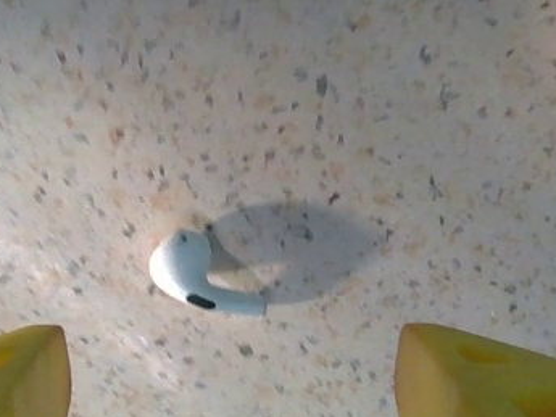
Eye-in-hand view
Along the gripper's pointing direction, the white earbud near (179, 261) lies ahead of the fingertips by 5.4 cm.
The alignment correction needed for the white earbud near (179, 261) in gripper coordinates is 1.2 cm left and 2.6 cm down.
